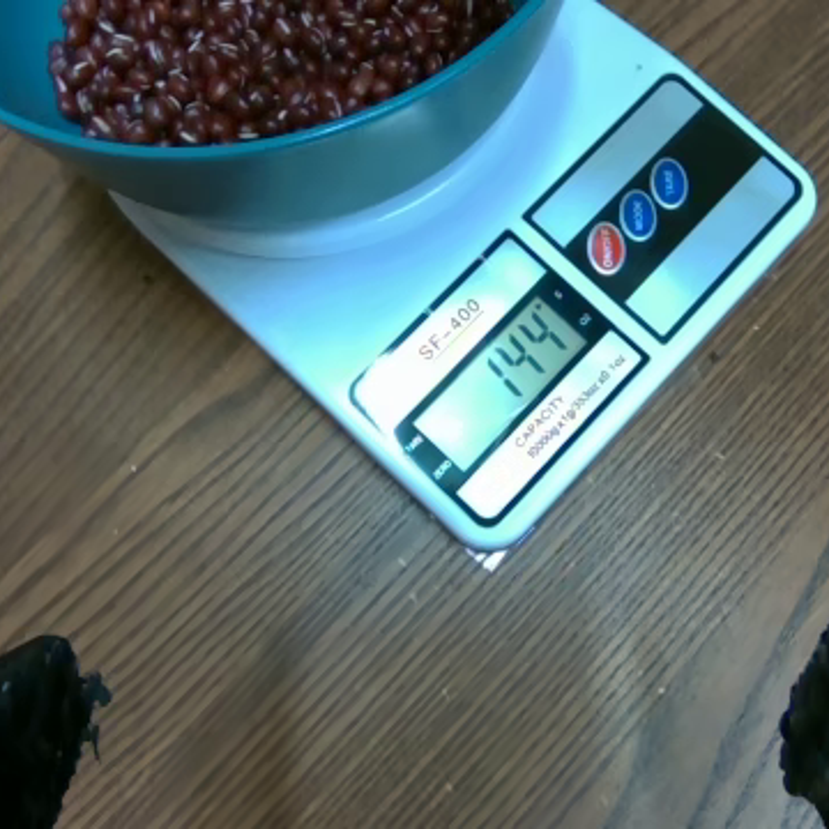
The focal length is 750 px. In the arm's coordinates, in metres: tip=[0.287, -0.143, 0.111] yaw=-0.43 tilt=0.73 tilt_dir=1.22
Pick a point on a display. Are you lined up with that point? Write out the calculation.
Display: pixel (507, 371)
Going straight down, the gripper lands at: (475, 650)
Gap right in the image ≈ 0.010 m
Gap up in the image ≈ 0.076 m
Image right, in the arm's axes = (cos(yaw), sin(yaw)) = (cos(-0.43), sin(-0.43)) = (0.909, -0.417)
Image up, in the arm's axes = (-sin(yaw), cos(yaw)) = (0.417, 0.909)
Move = gap right * image right + gap up * image up = 0.010 * (0.909, -0.417) + 0.076 * (0.417, 0.909) = (0.041, 0.065) m
New position = tip + move = (0.287, -0.143) + (0.041, 0.065) = (0.328, -0.078) m
Length of the move = sqrt(0.041^2 + 0.065^2) = 0.077 m
Lined up (within 0.02 m)? 0.077 >= 0.02, so no
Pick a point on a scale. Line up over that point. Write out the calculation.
Scale: pixel (482, 314)
Going straight down, the gripper lands at: (475, 650)
Gap right in the image ≈ 0.003 m
Gap up in the image ≈ 0.093 m
Image right, in the arm's axes = (cos(yaw), sin(yaw)) = (cos(-0.43), sin(-0.43)) = (0.909, -0.417)
Image up, in the arm's axes = (-sin(yaw), cos(yaw)) = (0.417, 0.909)
Move = gap right * image right + gap up * image up = 0.003 * (0.909, -0.417) + 0.093 * (0.417, 0.909) = (0.042, 0.083) m
New position = tip + move = (0.287, -0.143) + (0.042, 0.083) = (0.329, -0.060) m
Length of the move = sqrt(0.042^2 + 0.083^2) = 0.093 m
Lined up already (within 0.02 m)? 0.093 >= 0.02, so no
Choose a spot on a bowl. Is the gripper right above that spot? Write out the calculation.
Bowl: pixel (302, 176)
Going straight down, the gripper lands at: (475, 650)
Gap right in the image ≈ -0.033 m
Gap up in the image ≈ 0.096 m
Image right, in the arm's axes = (cos(yaw), sin(yaw)) = (cos(-0.43), sin(-0.43)) = (0.909, -0.417)
Image up, in the arm's axes = (-sin(yaw), cos(yaw)) = (0.417, 0.909)
Move = gap right * image right + gap up * image up = -0.033 * (0.909, -0.417) + 0.096 * (0.417, 0.909) = (0.010, 0.101) m
New position = tip + move = (0.287, -0.143) + (0.010, 0.101) = (0.297, -0.042) m
Length of the move = sqrt(0.010^2 + 0.101^2) = 0.101 m
Lined up (within 0.02 m)? 0.101 >= 0.02, so no
